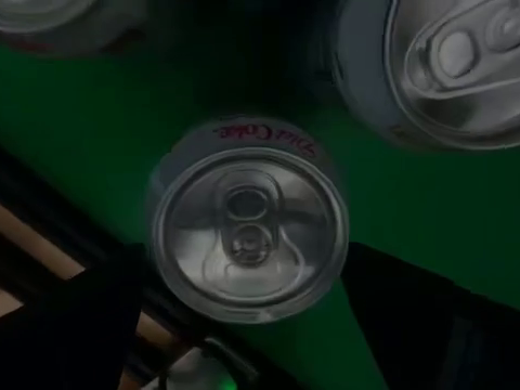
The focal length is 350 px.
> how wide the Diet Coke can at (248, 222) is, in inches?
2.3 inches, roughly.
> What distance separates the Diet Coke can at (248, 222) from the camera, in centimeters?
9.7 centimeters, roughly.
